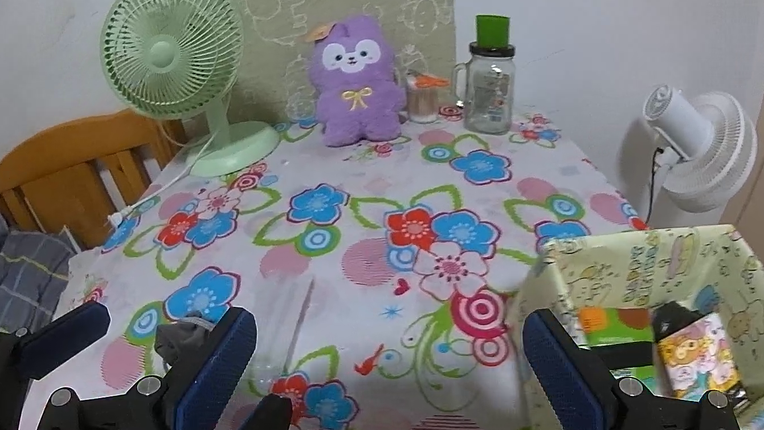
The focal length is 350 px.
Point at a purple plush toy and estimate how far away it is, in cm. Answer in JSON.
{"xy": [351, 70], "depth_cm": 49.6}
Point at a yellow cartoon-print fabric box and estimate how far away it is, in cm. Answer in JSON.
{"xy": [614, 260], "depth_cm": 19.5}
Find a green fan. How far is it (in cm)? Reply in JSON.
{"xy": [171, 41], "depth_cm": 33.1}
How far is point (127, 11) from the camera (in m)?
0.296
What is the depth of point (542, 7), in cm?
52.9
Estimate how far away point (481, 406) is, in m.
0.210
